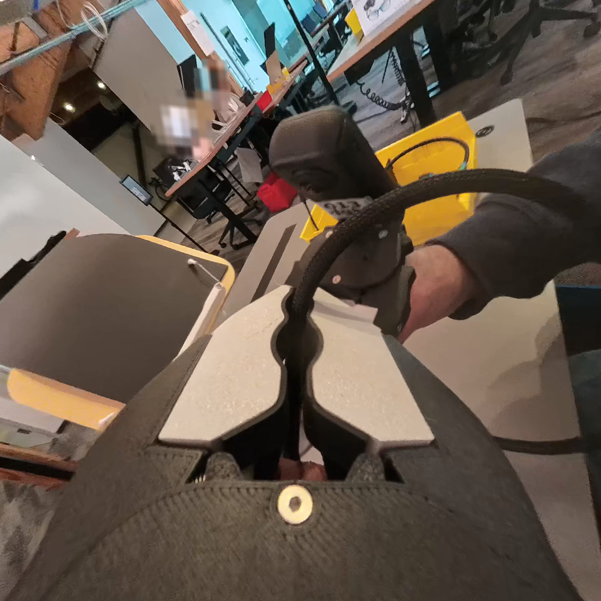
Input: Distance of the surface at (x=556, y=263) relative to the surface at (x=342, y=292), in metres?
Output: The distance is about 0.159 metres.
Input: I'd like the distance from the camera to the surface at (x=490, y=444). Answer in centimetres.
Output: Close to 6.1 centimetres.
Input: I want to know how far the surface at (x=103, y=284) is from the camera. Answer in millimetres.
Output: 499 millimetres from the camera.
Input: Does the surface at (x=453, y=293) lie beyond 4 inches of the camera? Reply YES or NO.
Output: YES
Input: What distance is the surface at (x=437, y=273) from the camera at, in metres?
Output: Close to 0.205 metres.
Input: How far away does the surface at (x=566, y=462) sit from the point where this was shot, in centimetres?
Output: Around 24.4 centimetres.
